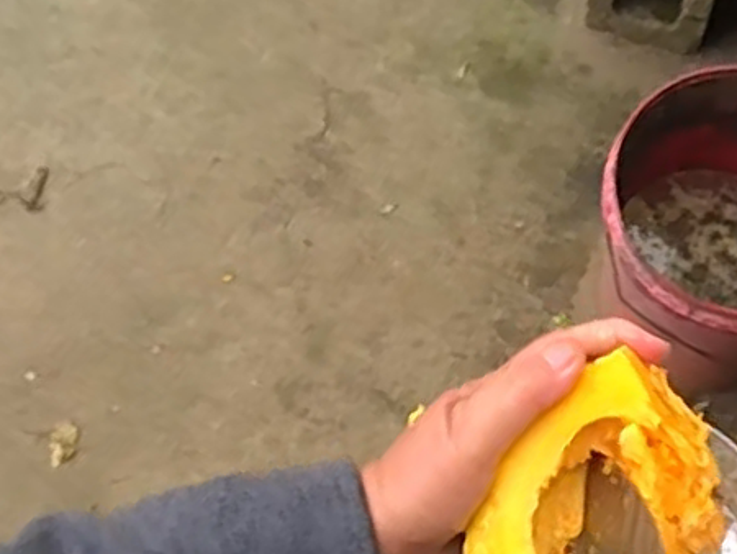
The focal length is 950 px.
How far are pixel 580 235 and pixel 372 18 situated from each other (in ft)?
1.571

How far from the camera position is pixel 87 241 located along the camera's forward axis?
148.0 centimetres

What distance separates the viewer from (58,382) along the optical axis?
142.5 centimetres

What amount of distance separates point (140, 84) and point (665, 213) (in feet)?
2.735

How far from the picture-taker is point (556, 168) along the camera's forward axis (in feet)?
4.684

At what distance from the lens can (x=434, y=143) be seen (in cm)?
145.8

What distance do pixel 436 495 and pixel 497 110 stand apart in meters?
1.159

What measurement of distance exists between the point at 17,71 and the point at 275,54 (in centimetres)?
42.3

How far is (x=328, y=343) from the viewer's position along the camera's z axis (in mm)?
1370

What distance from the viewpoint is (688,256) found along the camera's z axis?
1211 mm

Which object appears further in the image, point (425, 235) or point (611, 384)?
point (425, 235)

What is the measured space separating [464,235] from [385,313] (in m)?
0.167

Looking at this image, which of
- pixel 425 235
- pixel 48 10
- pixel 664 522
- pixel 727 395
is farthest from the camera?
pixel 48 10

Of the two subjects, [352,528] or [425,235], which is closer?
[352,528]

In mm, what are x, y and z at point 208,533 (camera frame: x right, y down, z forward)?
(-60, 98, 366)

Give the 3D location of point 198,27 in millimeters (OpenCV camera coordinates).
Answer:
(-269, -399, 1555)

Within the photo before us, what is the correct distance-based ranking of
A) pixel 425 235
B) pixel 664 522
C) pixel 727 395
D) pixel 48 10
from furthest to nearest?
pixel 48 10
pixel 425 235
pixel 727 395
pixel 664 522

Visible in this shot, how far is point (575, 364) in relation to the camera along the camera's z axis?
0.370 meters

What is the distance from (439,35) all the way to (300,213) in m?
0.361

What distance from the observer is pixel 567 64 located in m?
1.467

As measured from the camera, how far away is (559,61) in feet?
4.825

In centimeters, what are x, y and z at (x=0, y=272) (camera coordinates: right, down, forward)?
(-56.0, -0.6, 150.0)

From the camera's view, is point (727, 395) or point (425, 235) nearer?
point (727, 395)
